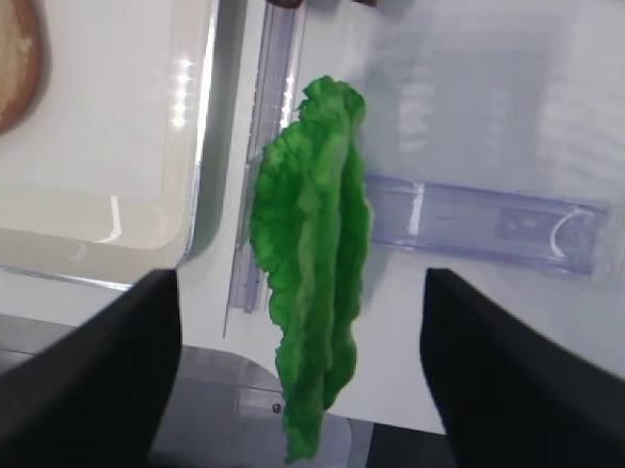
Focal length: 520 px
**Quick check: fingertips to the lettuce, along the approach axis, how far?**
about 0.5 inches

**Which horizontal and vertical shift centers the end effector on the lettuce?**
0.1 inches to the right, 0.7 inches up

